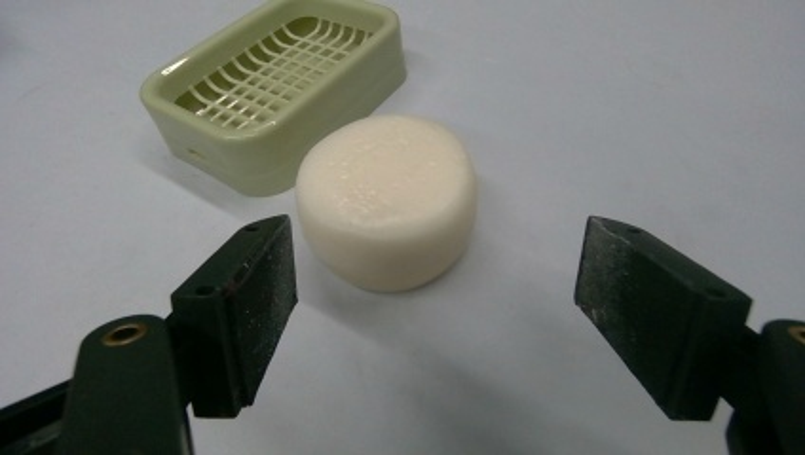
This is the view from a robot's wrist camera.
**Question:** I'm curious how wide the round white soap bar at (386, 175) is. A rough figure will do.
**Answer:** ~6 centimeters

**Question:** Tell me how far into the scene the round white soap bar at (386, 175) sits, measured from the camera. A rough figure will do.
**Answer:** ~14 centimeters

